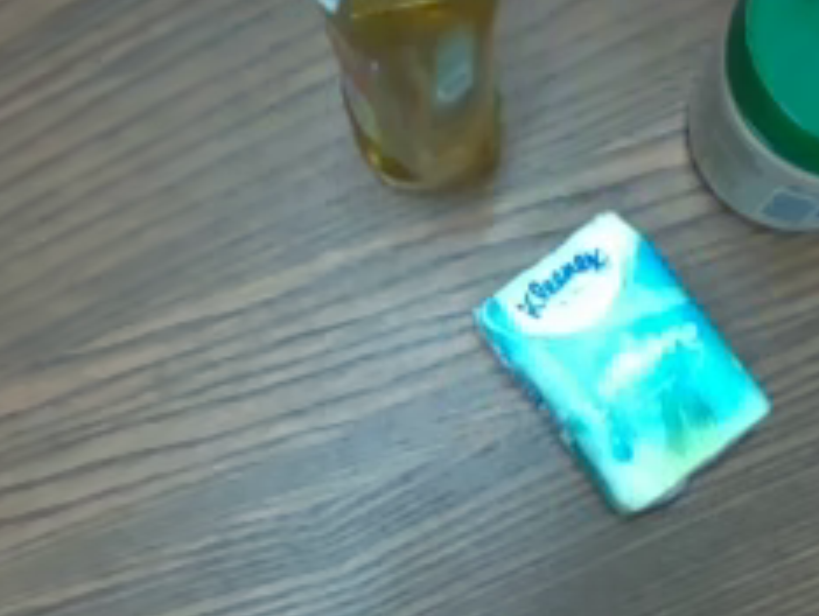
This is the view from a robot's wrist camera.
- If a crop mistakenly cut the teal tissue pack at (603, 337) out of the photo, which half was removed, left or right?
= right
- If you read the photo like a line of English text, does the teal tissue pack come after or before the middle?
= after
